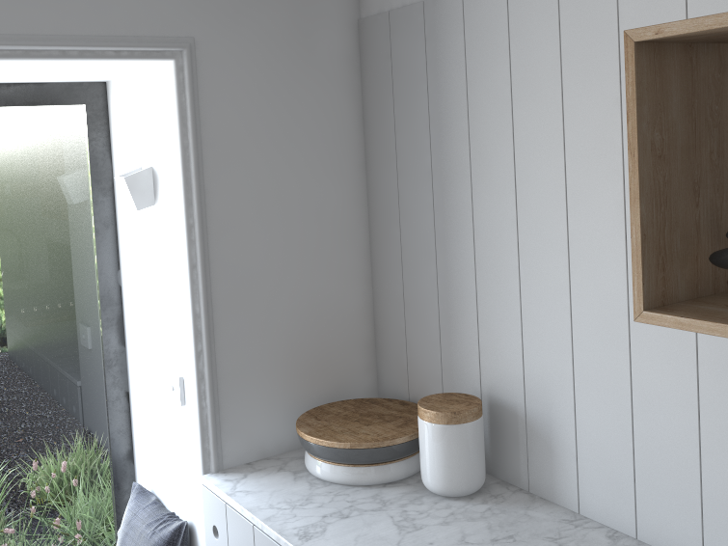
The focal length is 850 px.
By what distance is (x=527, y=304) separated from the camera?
6.49 feet

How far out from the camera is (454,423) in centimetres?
200

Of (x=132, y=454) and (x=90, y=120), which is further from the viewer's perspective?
(x=132, y=454)

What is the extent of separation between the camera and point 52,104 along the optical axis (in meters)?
2.51

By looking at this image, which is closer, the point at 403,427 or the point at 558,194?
the point at 558,194

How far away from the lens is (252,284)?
2.29m

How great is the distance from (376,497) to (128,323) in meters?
1.03

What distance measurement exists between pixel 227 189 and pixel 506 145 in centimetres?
74

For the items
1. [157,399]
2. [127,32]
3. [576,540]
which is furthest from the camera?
[157,399]

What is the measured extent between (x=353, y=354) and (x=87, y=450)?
3.00 feet

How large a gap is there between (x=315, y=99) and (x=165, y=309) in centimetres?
72

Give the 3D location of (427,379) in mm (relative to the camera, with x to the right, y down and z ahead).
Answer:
(172, 285, 2339)

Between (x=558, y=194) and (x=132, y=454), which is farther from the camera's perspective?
(x=132, y=454)

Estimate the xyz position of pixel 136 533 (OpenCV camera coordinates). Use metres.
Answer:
(-0.65, 0.74, 2.48)

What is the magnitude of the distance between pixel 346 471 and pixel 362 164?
85 cm

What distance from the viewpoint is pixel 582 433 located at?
1893mm

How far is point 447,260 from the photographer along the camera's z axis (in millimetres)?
2198

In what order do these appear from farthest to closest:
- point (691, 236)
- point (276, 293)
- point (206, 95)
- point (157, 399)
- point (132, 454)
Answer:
point (132, 454) → point (157, 399) → point (276, 293) → point (206, 95) → point (691, 236)

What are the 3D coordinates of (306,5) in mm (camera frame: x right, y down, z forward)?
(-161, -737, 2293)

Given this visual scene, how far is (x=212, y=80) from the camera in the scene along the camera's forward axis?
2.16 metres

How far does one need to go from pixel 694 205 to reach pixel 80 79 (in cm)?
181

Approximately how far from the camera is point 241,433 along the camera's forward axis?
7.60 ft

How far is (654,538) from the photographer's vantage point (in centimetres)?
177
